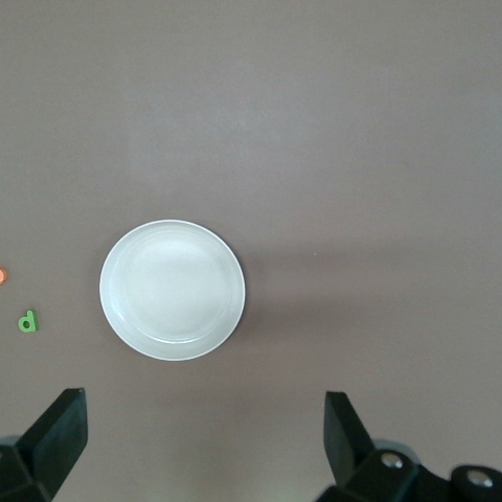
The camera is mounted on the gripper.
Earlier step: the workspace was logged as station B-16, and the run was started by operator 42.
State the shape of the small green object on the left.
The small green object is shaped like a lowercase letter d.
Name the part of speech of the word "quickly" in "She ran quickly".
The word "quickly" is an adverb.
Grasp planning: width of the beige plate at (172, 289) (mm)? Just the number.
200
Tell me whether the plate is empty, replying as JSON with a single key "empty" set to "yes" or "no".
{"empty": "yes"}
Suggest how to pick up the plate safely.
Grip the rim gently and keep it level.
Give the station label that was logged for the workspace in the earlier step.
The workspace was logged as station B-16.
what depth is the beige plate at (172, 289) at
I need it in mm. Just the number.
571
